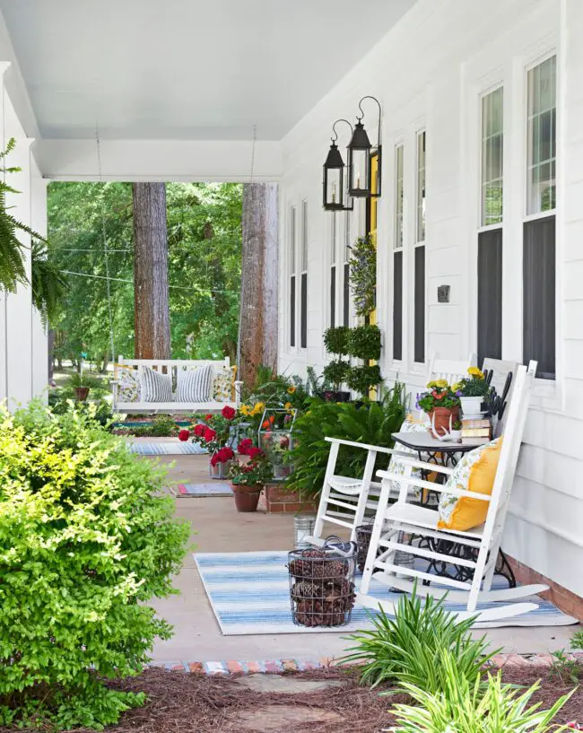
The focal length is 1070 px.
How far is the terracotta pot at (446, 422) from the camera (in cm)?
520.3
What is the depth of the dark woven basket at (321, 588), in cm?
445.7
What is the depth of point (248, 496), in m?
7.449
